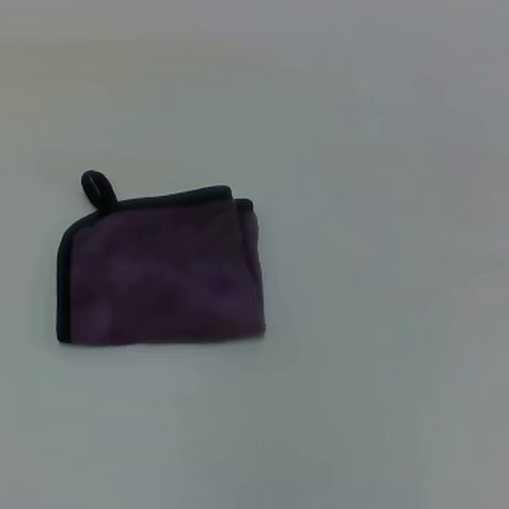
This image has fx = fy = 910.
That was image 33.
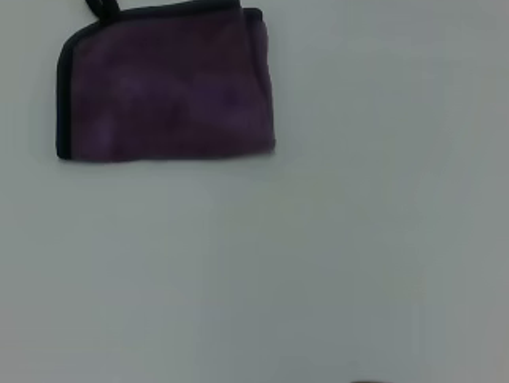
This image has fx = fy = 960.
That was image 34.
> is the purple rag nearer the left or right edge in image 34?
left
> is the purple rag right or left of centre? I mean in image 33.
left
